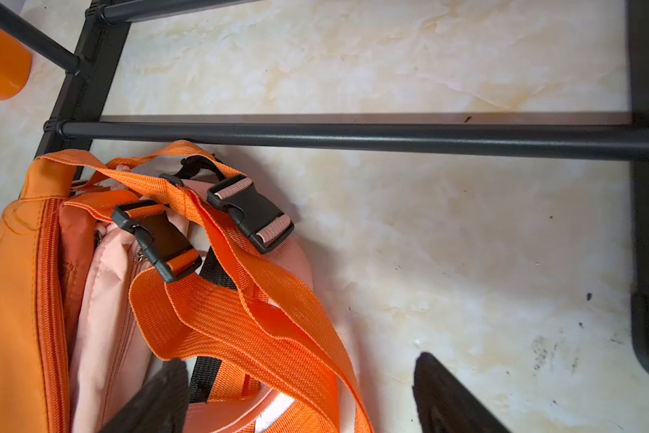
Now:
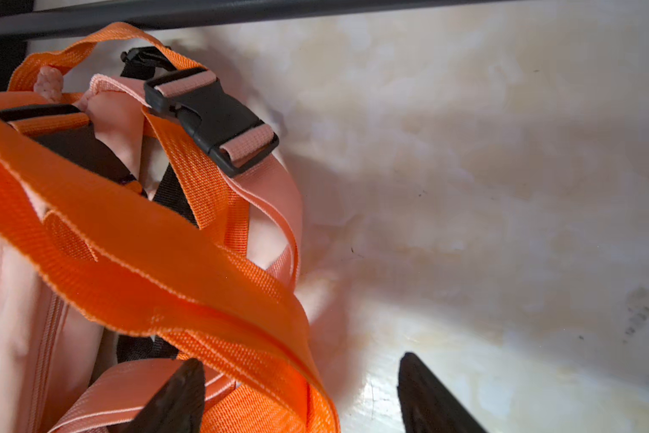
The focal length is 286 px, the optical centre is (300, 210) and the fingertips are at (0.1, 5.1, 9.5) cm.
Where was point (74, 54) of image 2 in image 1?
[146, 159]
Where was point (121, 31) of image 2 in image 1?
[187, 149]
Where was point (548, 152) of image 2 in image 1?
[476, 243]
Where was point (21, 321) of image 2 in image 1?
[102, 360]
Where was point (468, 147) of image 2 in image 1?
[426, 237]
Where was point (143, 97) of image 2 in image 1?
[204, 197]
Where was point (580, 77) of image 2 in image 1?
[492, 198]
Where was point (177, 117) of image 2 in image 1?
[227, 212]
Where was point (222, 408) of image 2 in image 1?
out of view
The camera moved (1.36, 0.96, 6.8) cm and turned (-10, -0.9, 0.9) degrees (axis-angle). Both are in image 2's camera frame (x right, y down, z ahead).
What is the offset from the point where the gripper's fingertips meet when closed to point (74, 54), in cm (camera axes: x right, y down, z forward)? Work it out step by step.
Match in image 1: (146, 159)
Lens distortion: small
With the camera's turn undone = (146, 159) rotated by (10, 0.9, -0.9) degrees = (143, 109)
Disparity in x = 143 - 74 = 69 px
Pixels from centre = 143 - 300 = -157 px
Depth = (focal length × move right - pixels from centre × move ahead) / disparity = (286 × 1.36 - (-157) × 6.8) / 69 = (388.96 - (-1067.6)) / 69 = 1456.56 / 69 = 21.1 cm
Right of the camera ≈ -16.6 cm
Down from the camera ≈ -10.6 cm
Offset = (right, down, depth) - fingertips = (-16.6, -10.6, 21.1) - (0.1, 5.1, 9.5) = (-16.7, -15.7, 11.6) cm
Between the fingers? no
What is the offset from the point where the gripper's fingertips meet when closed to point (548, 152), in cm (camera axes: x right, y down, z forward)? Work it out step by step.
Match in image 1: (476, 243)
Lens distortion: small
With the camera's turn undone = (476, 243) rotated by (10, 0.9, -0.9) degrees = (482, 190)
Disparity in x = 482 - 548 = -66 px
Pixels from centre = 482 - 300 = 182 px
Depth = (focal length × move right - pixels from centre × move ahead) / disparity = (286 × 1.36 - 182 × 6.8) / (-66) = (388.96 - 1237.6) / (-66) = -848.64 / (-66) = 12.9 cm
Right of the camera ≈ 11.2 cm
Down from the camera ≈ -2.4 cm
Offset = (right, down, depth) - fingertips = (11.2, -2.4, 12.9) - (0.1, 5.1, 9.5) = (11.1, -7.5, 3.4) cm
Between the fingers? no
